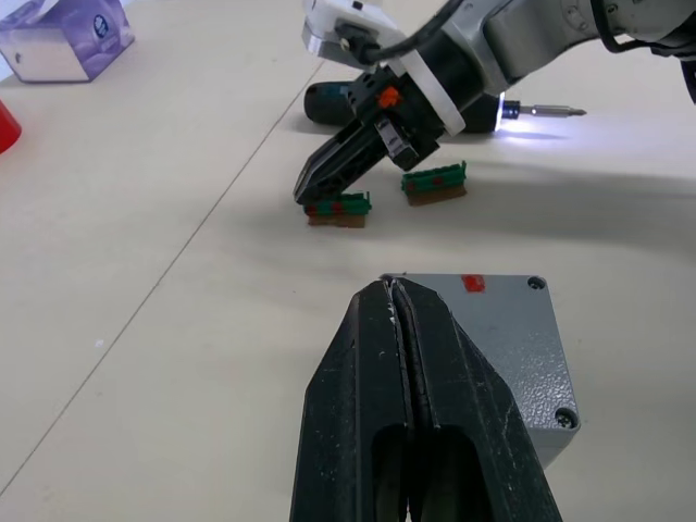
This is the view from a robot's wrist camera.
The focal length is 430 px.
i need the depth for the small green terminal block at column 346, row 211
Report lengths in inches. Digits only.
12.3
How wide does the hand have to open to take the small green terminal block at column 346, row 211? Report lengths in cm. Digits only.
2.0
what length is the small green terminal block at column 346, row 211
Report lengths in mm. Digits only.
46
